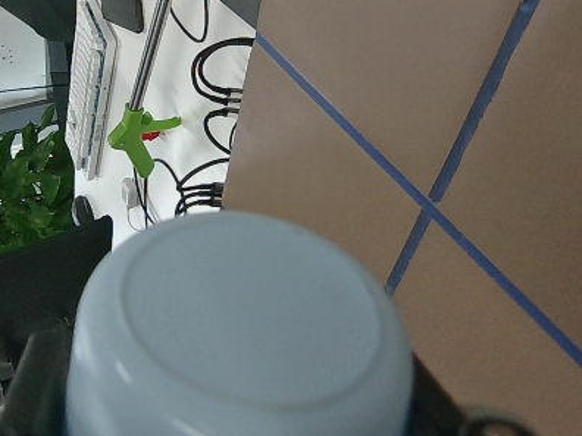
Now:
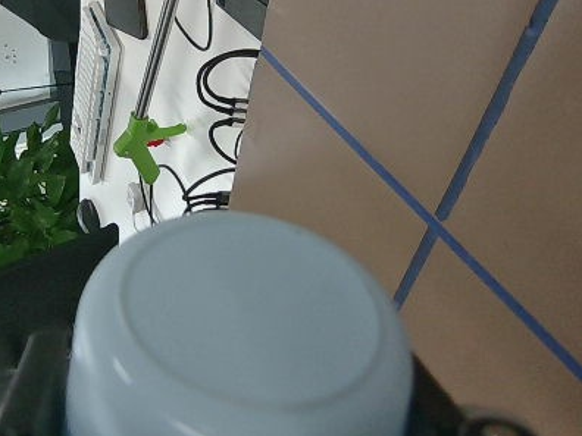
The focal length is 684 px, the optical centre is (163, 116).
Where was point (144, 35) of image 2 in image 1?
[140, 29]
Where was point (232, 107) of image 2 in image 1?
[227, 97]
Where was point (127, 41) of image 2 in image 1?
[123, 35]
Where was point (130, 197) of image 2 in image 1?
[124, 192]
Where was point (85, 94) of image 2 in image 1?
[81, 90]
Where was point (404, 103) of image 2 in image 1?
[399, 85]
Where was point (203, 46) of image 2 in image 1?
[198, 37]
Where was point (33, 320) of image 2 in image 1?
[25, 313]
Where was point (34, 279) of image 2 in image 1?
[27, 271]
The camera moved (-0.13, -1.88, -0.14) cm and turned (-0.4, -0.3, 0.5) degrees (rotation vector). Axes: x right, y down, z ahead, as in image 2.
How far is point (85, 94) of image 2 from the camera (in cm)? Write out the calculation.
Match in image 1: (81, 90)
Lens distortion: small
Without the rotation = (81, 90) rotated by (0.4, 0.3, -0.5) degrees = (84, 86)
Disparity in y = 86 - 94 = -8 px, too small to triangulate
Depth ~ 137.3 cm
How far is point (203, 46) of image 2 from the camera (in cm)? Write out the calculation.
Match in image 1: (198, 37)
Lens distortion: small
Without the rotation = (198, 37) rotated by (0.4, 0.3, -0.5) degrees = (201, 32)
Disparity in y = 32 - 46 = -14 px
Pixels from centre = 32 - 116 = -84 px
Depth = (focal length * move down - pixels from centre * move ahead) / disparity = (684 * (-1.88) - (-84) * (-0.14)) / (-14) = (-1285.92 - 11.76) / (-14) = -1297.68 / (-14) = 92.7 cm
